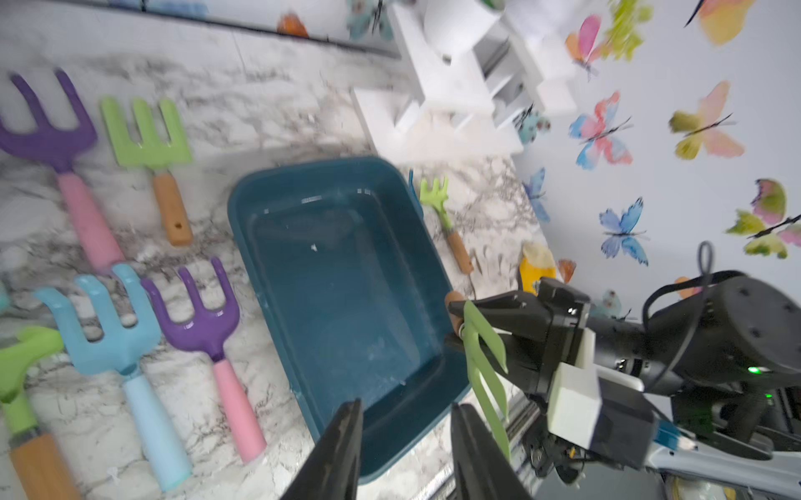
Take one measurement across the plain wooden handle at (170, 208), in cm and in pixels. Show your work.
Physical size ≈ 8.4 cm
Edge pixels: (160, 172), (182, 245)
Apparent size = √((182 − 160)² + (245 − 172)²) = 76 px
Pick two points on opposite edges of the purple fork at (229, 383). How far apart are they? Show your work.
Physical size ≈ 21.2 cm
Edge pixels: (179, 268), (260, 453)
Apparent size = √((260 − 179)² + (453 − 268)²) = 202 px
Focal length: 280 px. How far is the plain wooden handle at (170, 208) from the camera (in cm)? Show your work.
Depth = focal length × physical size / apparent size = 280 × 8.4 / 76 = 30.9 cm
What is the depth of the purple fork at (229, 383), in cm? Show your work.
Depth = focal length × physical size / apparent size = 280 × 21.2 / 202 = 29.4 cm
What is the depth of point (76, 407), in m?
0.256
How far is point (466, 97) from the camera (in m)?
0.426
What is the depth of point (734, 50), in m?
0.463
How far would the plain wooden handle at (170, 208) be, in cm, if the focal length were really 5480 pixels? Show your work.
Depth = focal length × physical size / apparent size = 5480 × 8.4 / 76 = 605.7 cm
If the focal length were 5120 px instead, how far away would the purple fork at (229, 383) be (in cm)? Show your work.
Depth = focal length × physical size / apparent size = 5120 × 21.2 / 202 = 537.3 cm
